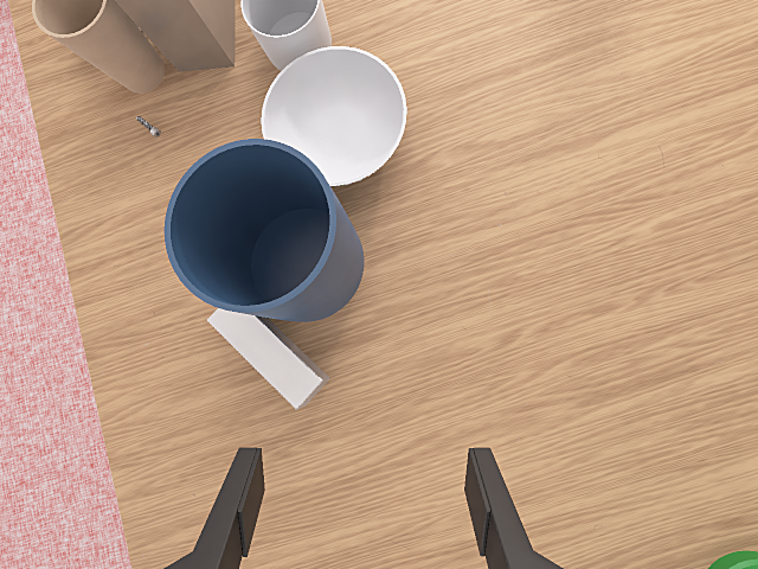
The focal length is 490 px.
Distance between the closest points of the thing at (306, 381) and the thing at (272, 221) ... 0.5 cm
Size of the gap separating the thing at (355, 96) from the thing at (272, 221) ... 0.9 cm
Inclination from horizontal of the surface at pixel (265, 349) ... 0°
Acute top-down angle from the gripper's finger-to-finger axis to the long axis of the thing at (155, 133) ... 39°
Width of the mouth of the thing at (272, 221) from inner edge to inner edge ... 11.5 cm
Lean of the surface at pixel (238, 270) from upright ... 1°
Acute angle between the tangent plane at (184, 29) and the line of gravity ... 0°
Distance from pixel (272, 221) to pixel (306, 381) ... 16.9 cm
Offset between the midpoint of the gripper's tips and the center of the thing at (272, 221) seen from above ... 16.2 cm
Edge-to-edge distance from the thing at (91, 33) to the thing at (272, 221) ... 19.2 cm
